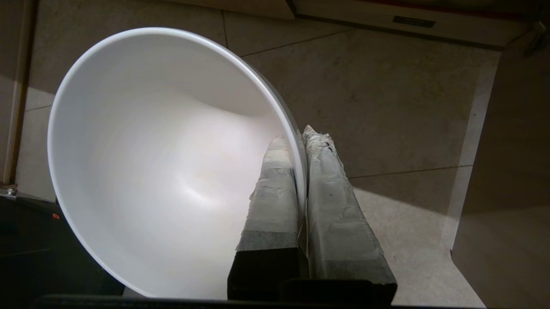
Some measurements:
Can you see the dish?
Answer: yes
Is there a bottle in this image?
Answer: no
